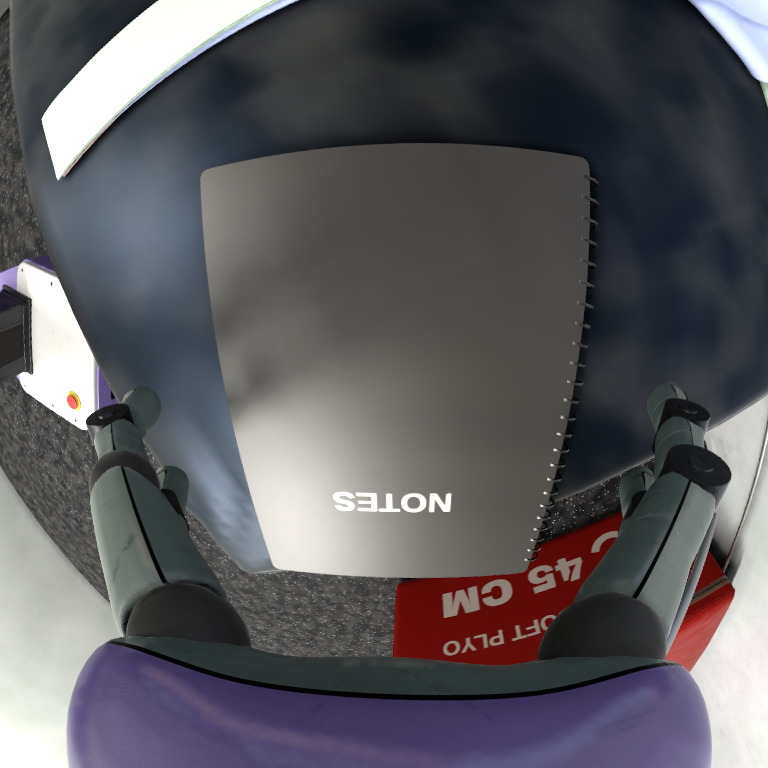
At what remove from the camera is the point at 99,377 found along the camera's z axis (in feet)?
1.93

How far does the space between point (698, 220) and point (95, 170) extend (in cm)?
29.5

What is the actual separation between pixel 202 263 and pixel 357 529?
0.480ft

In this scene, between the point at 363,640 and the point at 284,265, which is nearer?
the point at 284,265

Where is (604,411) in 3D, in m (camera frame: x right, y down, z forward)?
(0.107, 0.013, 0.157)

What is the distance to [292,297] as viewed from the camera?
13.4cm

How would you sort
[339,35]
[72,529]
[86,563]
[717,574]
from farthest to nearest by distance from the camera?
[86,563], [72,529], [717,574], [339,35]

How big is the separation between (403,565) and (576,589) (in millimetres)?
862

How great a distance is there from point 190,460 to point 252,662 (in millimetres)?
180

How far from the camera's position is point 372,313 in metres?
0.13

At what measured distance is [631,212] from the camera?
0.395 feet

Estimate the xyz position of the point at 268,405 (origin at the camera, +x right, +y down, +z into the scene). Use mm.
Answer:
(-49, 9, 152)

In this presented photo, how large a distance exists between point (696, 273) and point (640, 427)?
0.08 m

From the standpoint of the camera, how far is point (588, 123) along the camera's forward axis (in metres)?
0.11

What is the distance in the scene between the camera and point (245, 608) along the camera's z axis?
4.003ft

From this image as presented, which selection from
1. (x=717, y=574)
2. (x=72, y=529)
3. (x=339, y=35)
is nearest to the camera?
(x=339, y=35)

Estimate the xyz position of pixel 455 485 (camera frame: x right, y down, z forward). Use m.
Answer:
(0.033, 0.046, 0.162)

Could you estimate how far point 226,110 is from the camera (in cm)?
11.5

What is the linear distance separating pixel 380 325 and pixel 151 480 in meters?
0.09

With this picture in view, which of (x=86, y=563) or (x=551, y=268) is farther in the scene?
(x=86, y=563)

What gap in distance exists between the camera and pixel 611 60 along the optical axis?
9.3 centimetres

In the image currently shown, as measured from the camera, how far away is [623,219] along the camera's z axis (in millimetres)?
122

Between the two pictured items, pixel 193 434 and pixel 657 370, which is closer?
pixel 657 370
